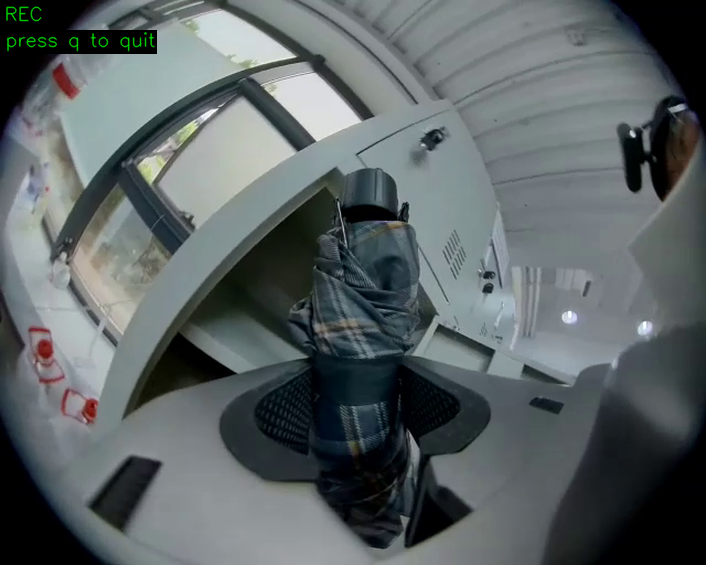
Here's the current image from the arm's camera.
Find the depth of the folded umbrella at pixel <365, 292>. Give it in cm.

Somewhere near 7.7 cm.

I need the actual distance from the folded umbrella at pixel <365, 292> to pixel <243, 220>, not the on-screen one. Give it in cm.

Roughly 10.8 cm in a straight line.

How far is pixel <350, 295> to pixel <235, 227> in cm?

Best guess: 10.3 cm.

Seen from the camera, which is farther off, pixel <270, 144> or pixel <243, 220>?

Pixel <270, 144> is farther.

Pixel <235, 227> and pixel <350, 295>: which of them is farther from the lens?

Pixel <235, 227>, I'd say.

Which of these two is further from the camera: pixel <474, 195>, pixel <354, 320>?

Pixel <474, 195> is farther.

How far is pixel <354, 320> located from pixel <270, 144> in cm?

115.5 cm or so.

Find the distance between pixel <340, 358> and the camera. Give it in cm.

That's 7.0 cm.

